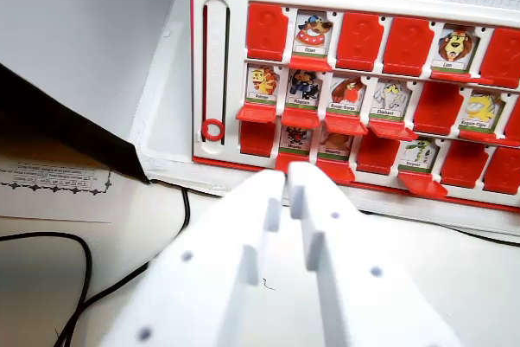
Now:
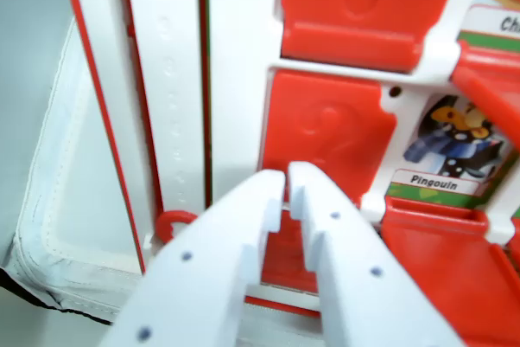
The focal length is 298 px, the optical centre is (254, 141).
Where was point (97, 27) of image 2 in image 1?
[196, 48]
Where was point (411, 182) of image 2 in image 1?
[294, 102]
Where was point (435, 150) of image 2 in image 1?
[298, 89]
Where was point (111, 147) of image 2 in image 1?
[191, 89]
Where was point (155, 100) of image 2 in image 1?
[209, 72]
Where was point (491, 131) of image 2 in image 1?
[313, 81]
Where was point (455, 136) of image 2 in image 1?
[303, 83]
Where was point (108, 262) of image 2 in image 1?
[173, 158]
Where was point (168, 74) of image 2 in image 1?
[214, 63]
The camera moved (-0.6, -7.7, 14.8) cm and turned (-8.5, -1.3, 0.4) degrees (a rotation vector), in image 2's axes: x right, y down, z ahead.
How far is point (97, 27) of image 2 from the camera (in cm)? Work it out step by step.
Same point in image 1: (196, 48)
Lens distortion: small
Corrected for the turn = (196, 48) rotated by (8.5, 1.3, -0.4) degrees = (199, -2)
Shift in x = 199 - 97 = 102 px
Pixels from centre = 199 - 254 = -55 px
Depth = (focal length * move right - pixels from centre * move ahead) / shift = (298 * (-0.6) - (-55) * 14.8) / 102 = (-178.8 - (-814)) / 102 = 635.2 / 102 = 6.2 cm
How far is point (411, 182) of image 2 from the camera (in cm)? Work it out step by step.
Same point in image 1: (294, 102)
Lens distortion: small
Corrected for the turn = (294, 102) rotated by (8.5, 1.3, -0.4) degrees = (302, 55)
Shift in y = 55 - 182 = -127 px
Pixels from centre = 55 - 141 = -86 px
Depth = (focal length * move down - pixels from centre * move ahead) / shift = (298 * (-7.7) - (-86) * 14.8) / (-127) = (-2294.6 - (-1272.8)) / (-127) = -1021.8 / (-127) = 8.0 cm
